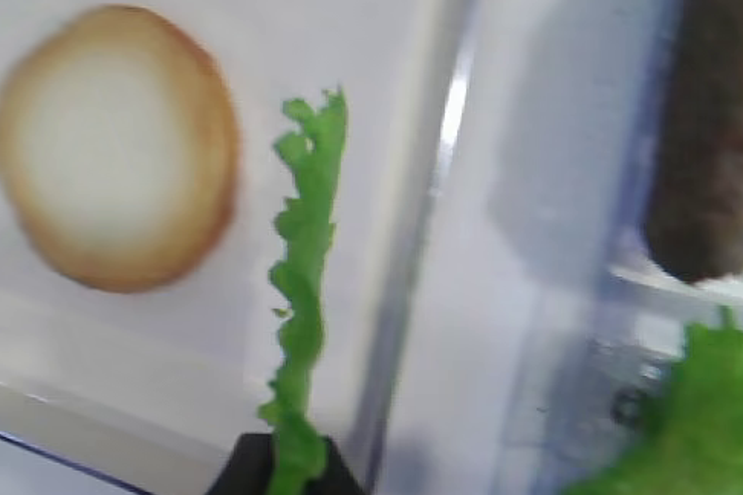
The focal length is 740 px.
1. A hand reaching in from which edge of the photo is more likely to knock the bun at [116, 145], left or right?
Left.
2. Taking x to grow rightward, would the offset dx = x_object - x_centre for the bun be positive or negative?
Negative.
